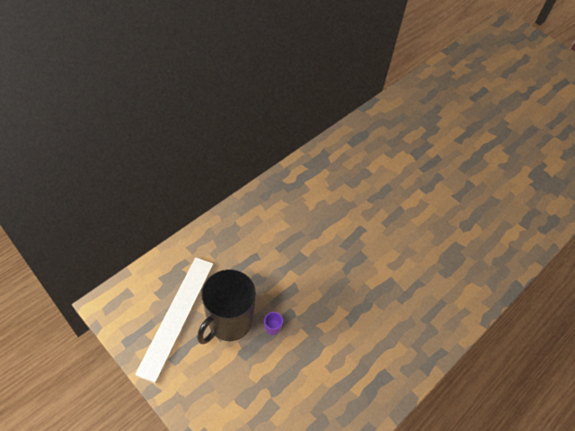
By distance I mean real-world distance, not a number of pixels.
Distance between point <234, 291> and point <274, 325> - 0.091 m
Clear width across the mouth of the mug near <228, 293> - 0.082 m
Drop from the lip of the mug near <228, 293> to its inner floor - 0.108 m
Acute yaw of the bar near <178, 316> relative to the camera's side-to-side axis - 71°
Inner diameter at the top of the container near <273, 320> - 0.028 m
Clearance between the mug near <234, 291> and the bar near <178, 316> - 0.032 m
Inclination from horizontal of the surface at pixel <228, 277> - 89°
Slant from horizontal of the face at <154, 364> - 0°
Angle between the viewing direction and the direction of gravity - 34°
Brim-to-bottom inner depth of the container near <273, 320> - 0.027 m
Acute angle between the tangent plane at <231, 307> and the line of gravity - 90°
